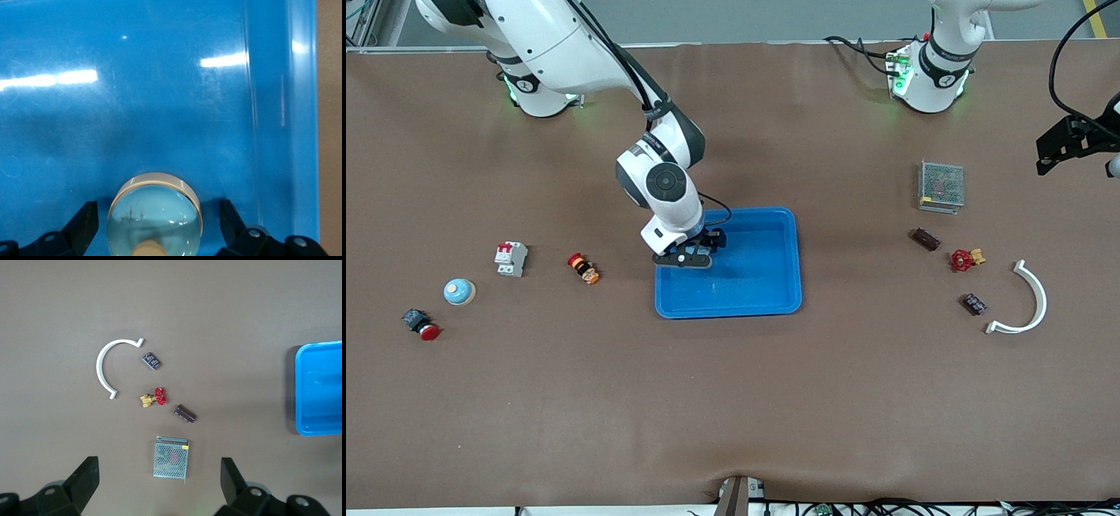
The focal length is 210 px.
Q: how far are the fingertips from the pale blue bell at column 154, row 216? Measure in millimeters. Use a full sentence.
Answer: The pale blue bell at column 154, row 216 sits 48 mm from the gripper's fingertips.
